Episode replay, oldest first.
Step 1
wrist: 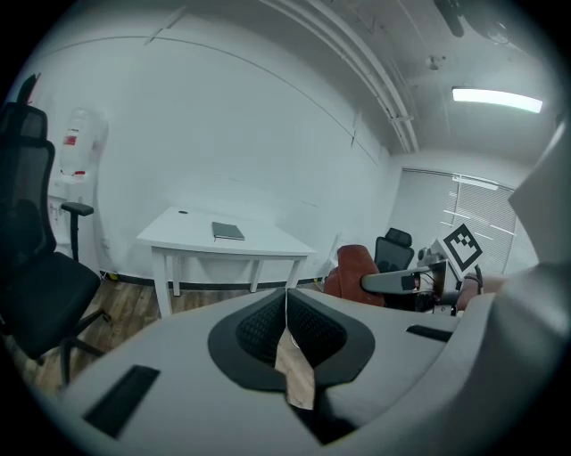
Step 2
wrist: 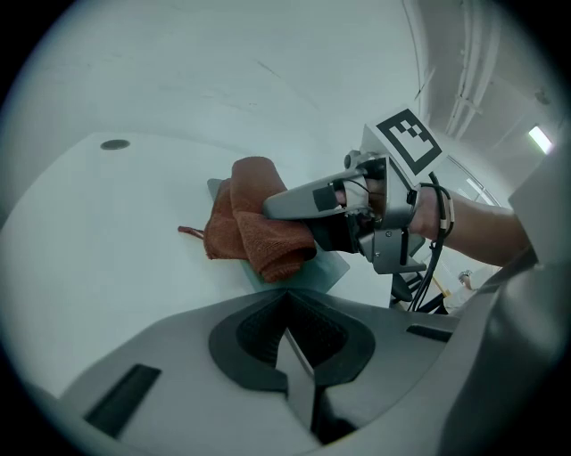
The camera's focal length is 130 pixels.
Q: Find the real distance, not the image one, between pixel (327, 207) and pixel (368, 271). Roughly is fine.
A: about 27 centimetres
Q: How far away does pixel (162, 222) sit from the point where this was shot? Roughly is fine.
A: about 13 centimetres
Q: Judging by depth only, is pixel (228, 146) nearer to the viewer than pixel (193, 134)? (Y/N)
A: N
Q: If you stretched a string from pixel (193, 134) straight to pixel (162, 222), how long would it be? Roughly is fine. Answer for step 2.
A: about 38 centimetres
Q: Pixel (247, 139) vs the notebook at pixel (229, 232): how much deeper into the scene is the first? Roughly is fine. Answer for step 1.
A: about 32 centimetres
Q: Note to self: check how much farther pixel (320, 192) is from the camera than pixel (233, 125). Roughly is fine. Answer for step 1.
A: about 74 centimetres
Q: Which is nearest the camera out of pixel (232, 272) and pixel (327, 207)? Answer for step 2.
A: pixel (327, 207)
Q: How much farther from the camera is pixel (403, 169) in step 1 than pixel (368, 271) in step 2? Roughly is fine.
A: 218 centimetres
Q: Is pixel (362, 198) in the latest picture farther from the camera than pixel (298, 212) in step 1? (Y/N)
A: N
